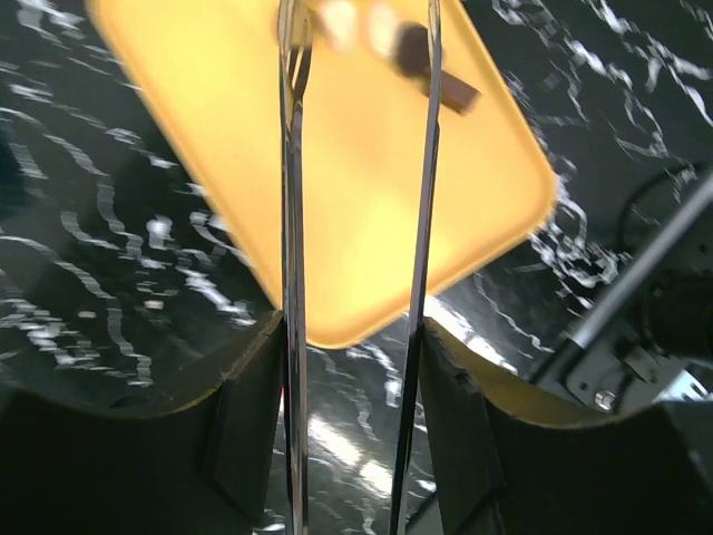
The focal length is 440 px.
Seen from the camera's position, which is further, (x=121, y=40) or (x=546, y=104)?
(x=546, y=104)

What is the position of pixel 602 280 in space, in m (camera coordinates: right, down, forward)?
(0.191, 0.007, 0.338)

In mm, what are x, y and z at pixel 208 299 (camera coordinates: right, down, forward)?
(-110, 20, 319)

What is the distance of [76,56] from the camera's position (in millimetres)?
300

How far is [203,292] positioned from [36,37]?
209mm

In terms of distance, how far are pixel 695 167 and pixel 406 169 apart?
0.755 ft

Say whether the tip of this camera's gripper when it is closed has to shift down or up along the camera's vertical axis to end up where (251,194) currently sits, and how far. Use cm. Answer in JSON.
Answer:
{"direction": "up", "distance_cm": 7.4}

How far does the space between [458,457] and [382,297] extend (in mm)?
234

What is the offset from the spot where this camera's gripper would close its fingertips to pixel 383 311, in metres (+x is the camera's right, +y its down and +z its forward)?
(0.021, 0.010, 0.173)

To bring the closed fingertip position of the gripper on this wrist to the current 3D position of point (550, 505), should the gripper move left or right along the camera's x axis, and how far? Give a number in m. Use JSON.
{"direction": "right", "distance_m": 0.027}

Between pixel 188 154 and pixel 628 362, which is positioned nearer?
pixel 188 154

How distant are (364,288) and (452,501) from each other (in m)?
0.230

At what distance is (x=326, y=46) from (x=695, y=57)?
0.923 feet

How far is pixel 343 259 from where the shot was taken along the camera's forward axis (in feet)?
1.048

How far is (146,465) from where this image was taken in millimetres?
52

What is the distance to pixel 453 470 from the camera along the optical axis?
9.5 cm

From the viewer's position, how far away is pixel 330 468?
0.334 m

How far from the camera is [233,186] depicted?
1.017 feet

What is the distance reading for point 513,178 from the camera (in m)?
0.323

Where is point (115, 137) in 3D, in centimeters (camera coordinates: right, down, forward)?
(-17.3, -9.5, 30.6)

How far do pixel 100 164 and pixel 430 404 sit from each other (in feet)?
0.976

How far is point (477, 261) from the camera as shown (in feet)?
1.037

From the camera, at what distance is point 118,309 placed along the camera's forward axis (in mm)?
315

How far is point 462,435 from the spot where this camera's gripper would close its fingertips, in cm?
6.8
